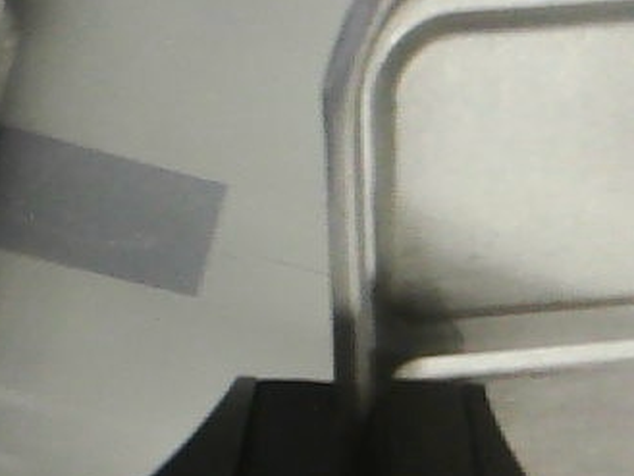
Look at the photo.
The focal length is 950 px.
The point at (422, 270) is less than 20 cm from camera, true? Yes.
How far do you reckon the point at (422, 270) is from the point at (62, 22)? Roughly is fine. approx 104 cm
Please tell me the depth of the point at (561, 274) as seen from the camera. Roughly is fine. About 16 cm from the camera.
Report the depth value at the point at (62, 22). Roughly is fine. Roughly 111 cm from the viewpoint.
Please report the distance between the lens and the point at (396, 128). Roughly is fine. Maybe 15 cm.
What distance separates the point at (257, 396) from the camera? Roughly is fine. Approximately 11 cm.
